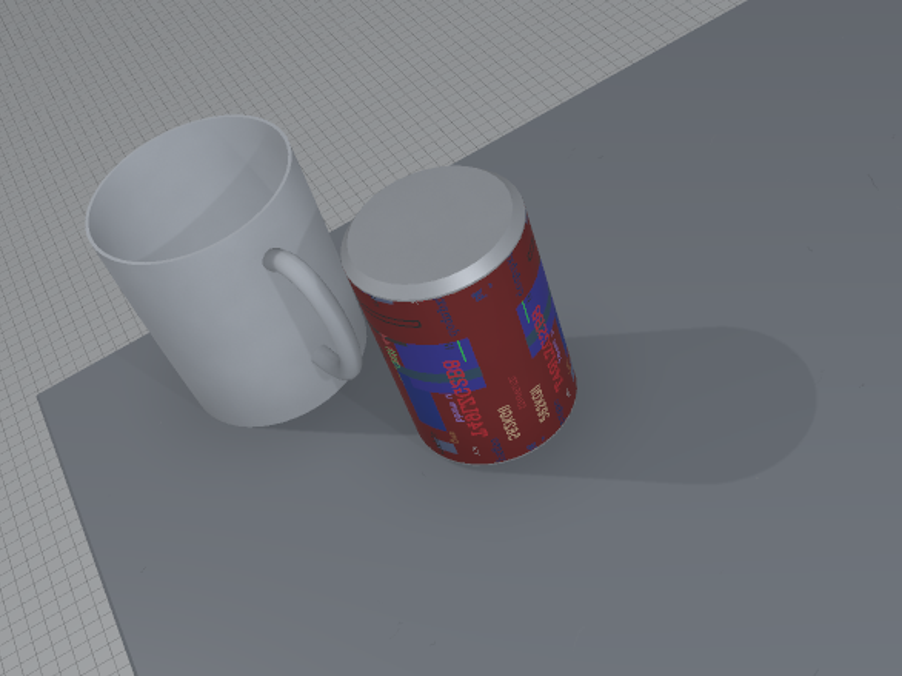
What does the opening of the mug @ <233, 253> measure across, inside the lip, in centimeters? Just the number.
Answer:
9.3
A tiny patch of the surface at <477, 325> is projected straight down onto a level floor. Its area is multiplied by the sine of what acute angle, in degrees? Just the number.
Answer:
0
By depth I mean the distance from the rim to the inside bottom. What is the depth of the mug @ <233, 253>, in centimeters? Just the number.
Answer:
10.7
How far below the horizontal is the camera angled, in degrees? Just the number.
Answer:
44
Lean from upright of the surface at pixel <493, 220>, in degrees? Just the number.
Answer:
90
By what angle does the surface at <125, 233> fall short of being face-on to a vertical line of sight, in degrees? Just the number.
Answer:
89
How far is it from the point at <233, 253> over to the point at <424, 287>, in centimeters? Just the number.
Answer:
9.7
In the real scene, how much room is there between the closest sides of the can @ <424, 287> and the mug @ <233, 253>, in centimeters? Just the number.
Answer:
1.0
